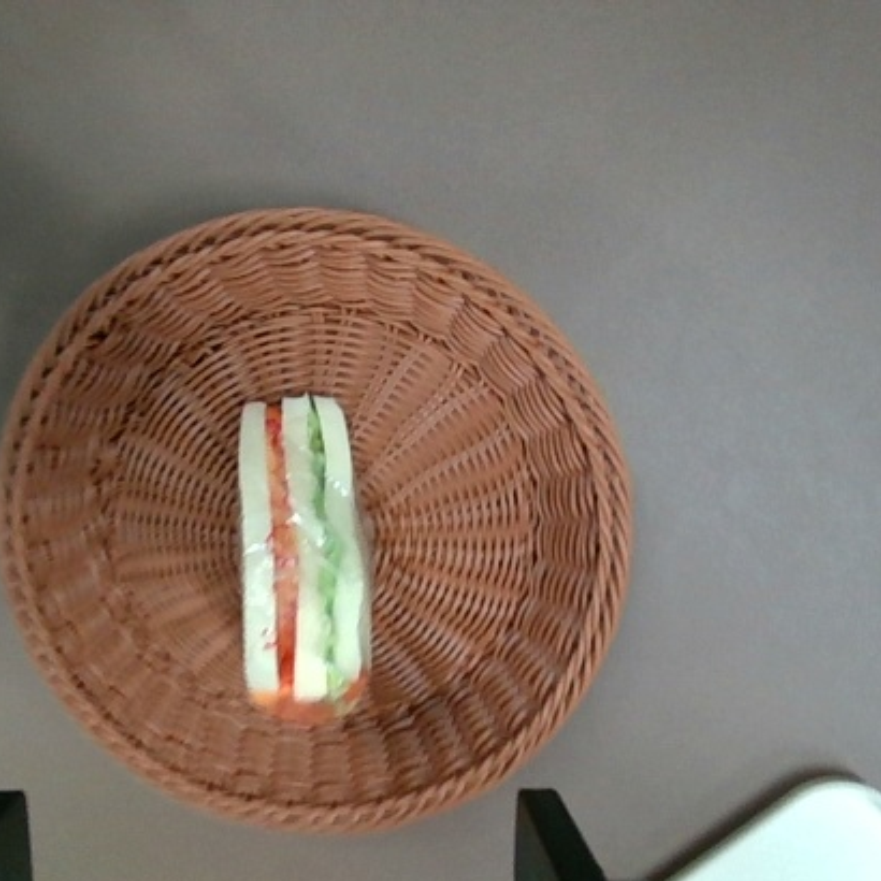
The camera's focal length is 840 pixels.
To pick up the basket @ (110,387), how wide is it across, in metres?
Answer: Best guess: 0.290 metres.
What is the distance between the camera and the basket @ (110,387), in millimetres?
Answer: Estimated at 397 millimetres.
